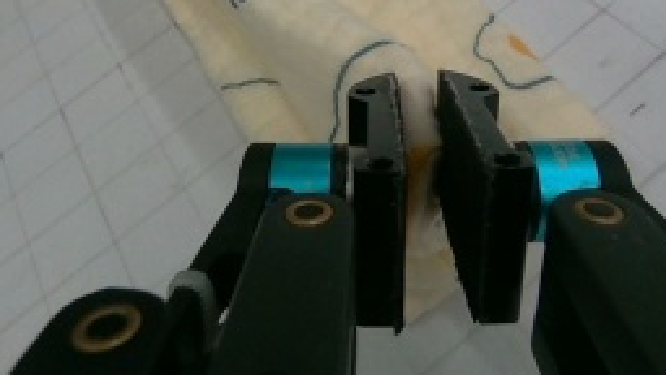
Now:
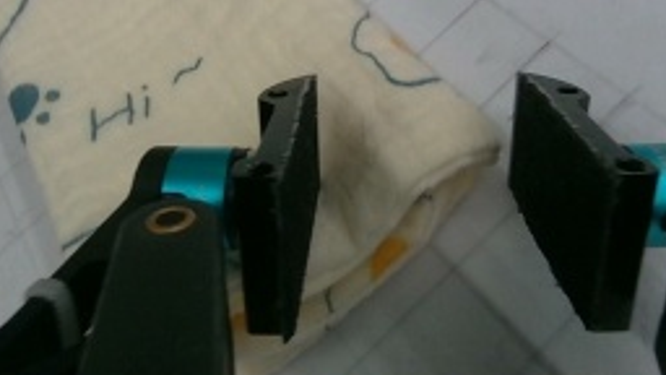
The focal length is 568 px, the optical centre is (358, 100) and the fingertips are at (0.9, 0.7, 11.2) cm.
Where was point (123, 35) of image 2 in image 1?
[284, 22]
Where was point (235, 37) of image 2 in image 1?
[375, 36]
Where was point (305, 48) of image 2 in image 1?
[434, 50]
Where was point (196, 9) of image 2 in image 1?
[344, 7]
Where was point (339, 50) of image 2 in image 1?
[462, 55]
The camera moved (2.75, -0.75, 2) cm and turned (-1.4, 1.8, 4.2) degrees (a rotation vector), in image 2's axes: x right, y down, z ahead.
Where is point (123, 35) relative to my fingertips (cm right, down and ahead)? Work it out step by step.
In image 1: (284, 22)
Lens distortion: small
Without the rotation = (284, 22) rotated by (1.4, -1.8, -4.2) degrees = (259, 14)
Parallax in x = 259 − 123 = 136 px
Pixels from centre = 259 − 358 = -99 px
Depth = (focal length × move right − pixels from centre × move ahead) ÷ parallax = (568 × 2.75 − (-99) × 2) ÷ 136 = (1562 − (-198)) ÷ 136 = 1760 ÷ 136 = 12.9 cm
Right of the camera = (x − centre x) × depth ÷ focal length = (123 − 358) × 12.9 ÷ 568 = -5.3 cm
Down from the camera = (y − centre y) × depth ÷ focal length = (35 − 100) × 12.9 ÷ 568 = -1.5 cm
Offset = (right, down, depth) − fingertips = (-5.3, -1.5, 12.9) − (0.9, 0.7, 11.2) = (-6.2, -2.2, 1.7) cm
Between the fingers? no
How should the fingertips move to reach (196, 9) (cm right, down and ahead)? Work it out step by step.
In image 1: (344, 7)
Lens distortion: small
Without the rotation = (344, 7) rotated by (1.4, -1.8, -4.2) degrees = (319, -6)
Parallax in x = 319 − 196 = 123 px
Pixels from centre = 319 − 358 = -39 px
Depth = (focal length × move right − pixels from centre × move ahead) ÷ parallax = (568 × 2.75 − (-39) × 2) ÷ 123 = (1562 − (-78)) ÷ 123 = 1640 ÷ 123 = 13.3 cm
Right of the camera = (x − centre x) × depth ÷ focal length = (196 − 358) × 13.3 ÷ 568 = -3.8 cm
Down from the camera = (y − centre y) × depth ÷ focal length = (9 − 100) × 13.3 ÷ 568 = -2.1 cm
Offset = (right, down, depth) − fingertips = (-3.8, -2.1, 13.3) − (0.9, 0.7, 11.2) = (-4.7, -2.8, 2.1) cm
Between the fingers? no
